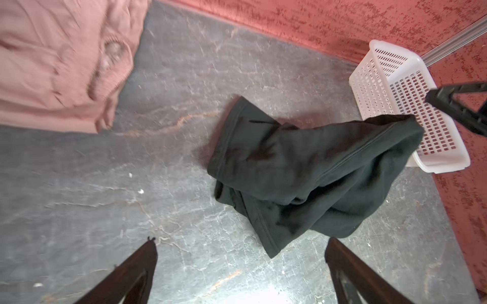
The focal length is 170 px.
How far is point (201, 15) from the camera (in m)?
0.412
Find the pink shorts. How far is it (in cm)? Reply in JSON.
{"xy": [52, 66], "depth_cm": 23.0}
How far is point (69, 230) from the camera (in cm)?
22.1
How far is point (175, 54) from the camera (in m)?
0.355
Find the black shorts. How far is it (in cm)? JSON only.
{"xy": [303, 168], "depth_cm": 27.9}
